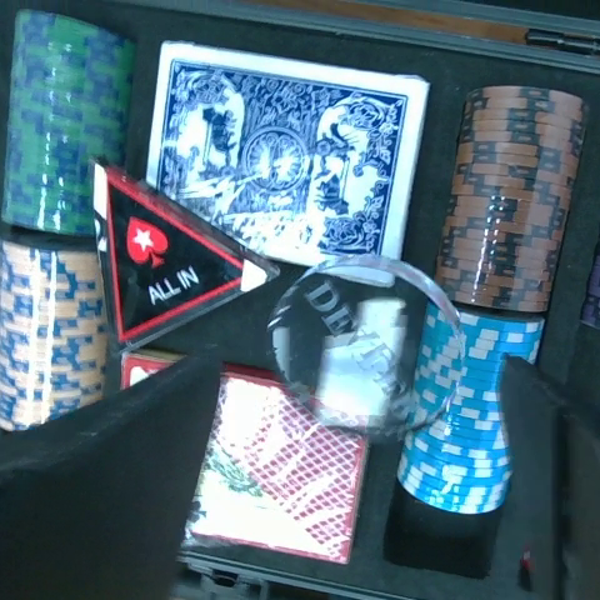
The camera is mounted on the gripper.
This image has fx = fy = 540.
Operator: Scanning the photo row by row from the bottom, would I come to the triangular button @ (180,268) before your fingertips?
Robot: No.
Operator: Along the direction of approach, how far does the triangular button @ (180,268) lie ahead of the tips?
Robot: Roughly 0.040 meters.
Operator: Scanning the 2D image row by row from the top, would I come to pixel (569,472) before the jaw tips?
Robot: No.
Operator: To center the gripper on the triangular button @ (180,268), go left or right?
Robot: Left.
